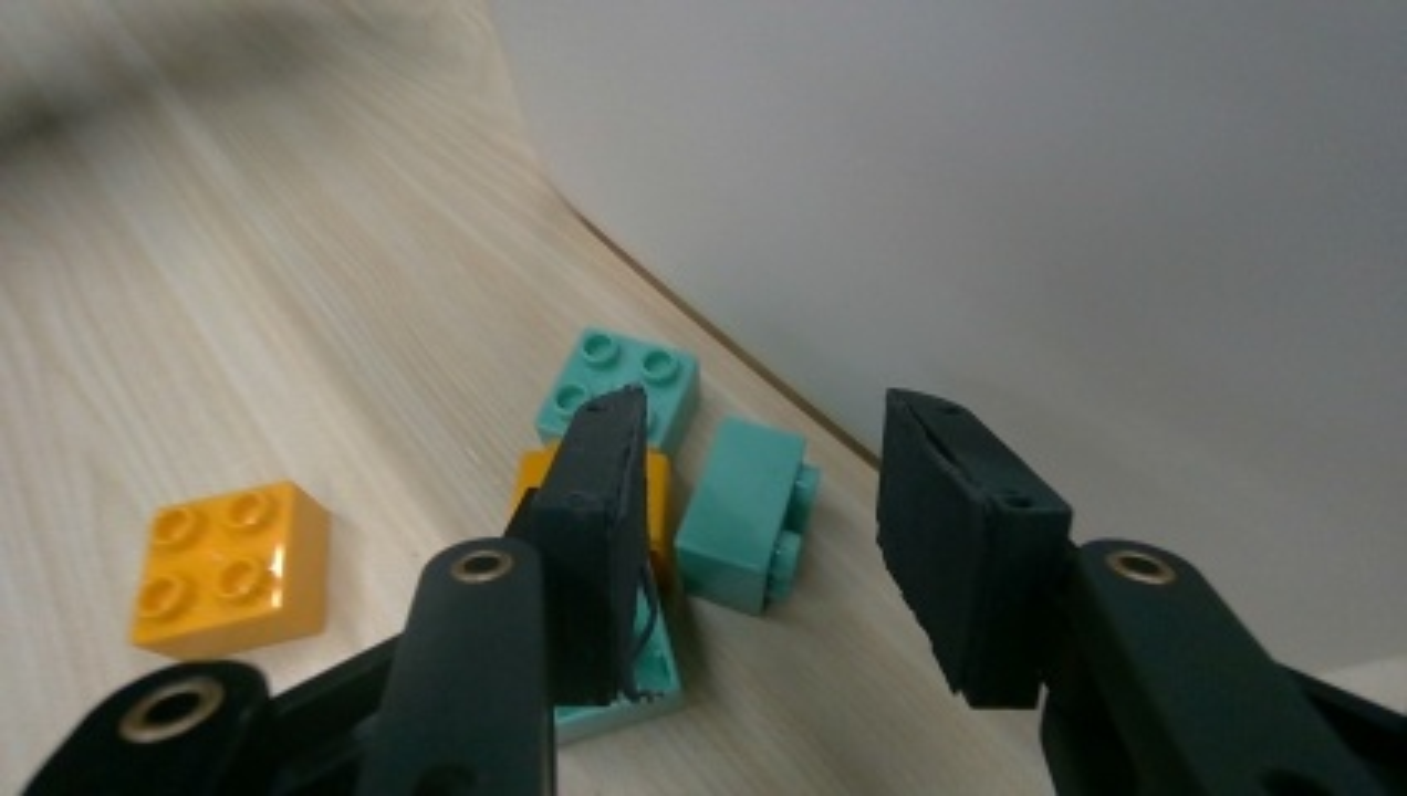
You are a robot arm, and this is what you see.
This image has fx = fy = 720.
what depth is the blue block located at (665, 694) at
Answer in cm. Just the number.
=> 14.3
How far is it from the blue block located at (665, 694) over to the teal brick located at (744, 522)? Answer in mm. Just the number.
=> 38
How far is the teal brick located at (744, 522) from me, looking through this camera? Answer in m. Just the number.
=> 0.143
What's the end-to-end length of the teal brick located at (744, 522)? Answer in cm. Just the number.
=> 3.9
